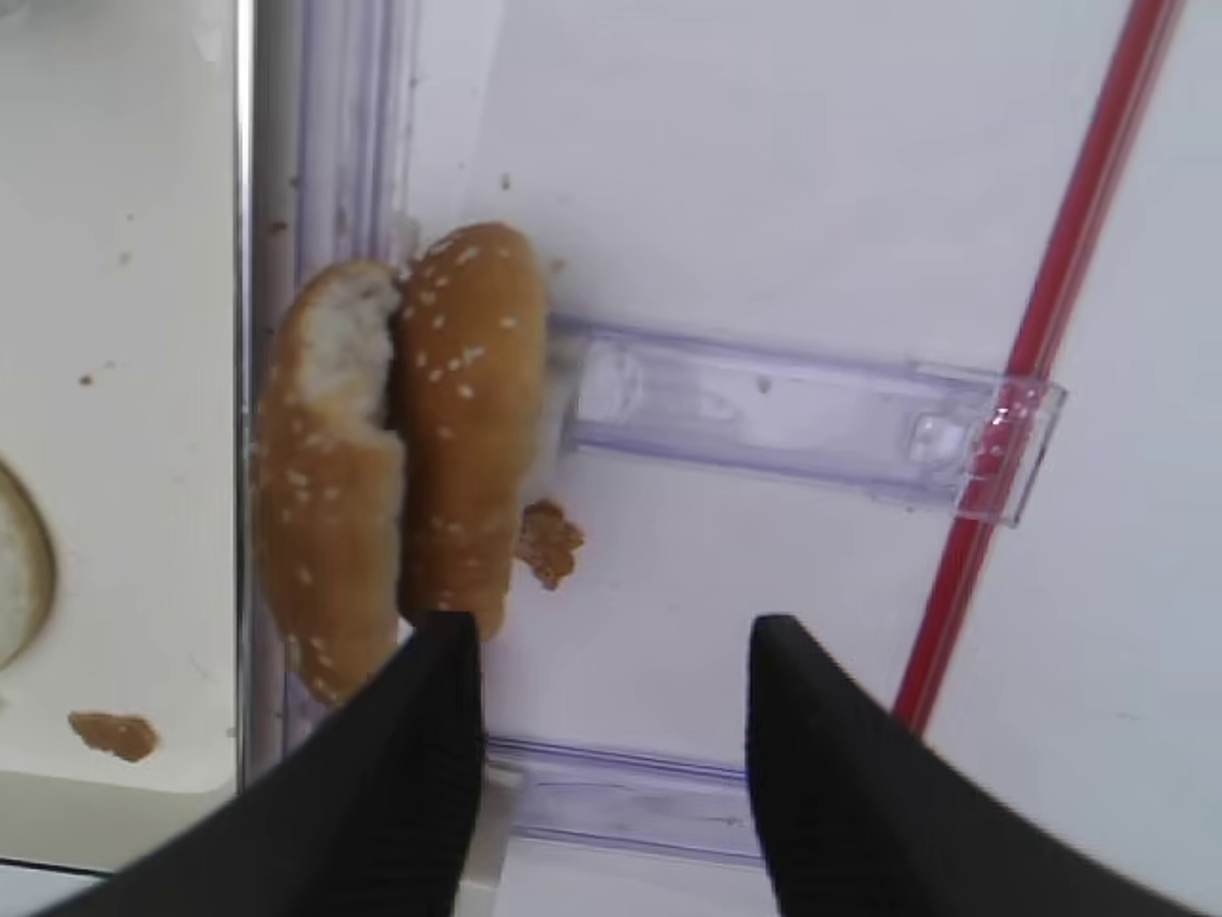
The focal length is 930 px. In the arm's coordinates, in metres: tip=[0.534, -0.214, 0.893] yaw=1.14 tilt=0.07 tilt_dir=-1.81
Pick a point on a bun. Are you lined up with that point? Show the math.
Bun: at (472, 319)
Where the gripper would land: (648, 372)
Offset right in the picture ≈ -0.028 m
Offset up in the picture ≈ 0.032 m
Picture right, in the arm's axes = (cos(yaw), sin(yaw)) = (cos(1.14), sin(1.14)) = (0.418, 0.909)
Picture up, in the arm's axes = (-sin(yaw), cos(yaw)) = (-0.909, 0.418)
Move = offset right × picture right + offset up × picture up = -0.028 × (0.418, 0.909) + 0.032 × (-0.909, 0.418) = (-0.041, -0.012) m
Goal = tip + move = (0.534, -0.214) + (-0.041, -0.012) = (0.493, -0.226) m
Distance to move = √((-0.041)² + (-0.012)²) = 0.043 m
Lined up (within 0.02 m)? 0.043 ≥ 0.02, so no
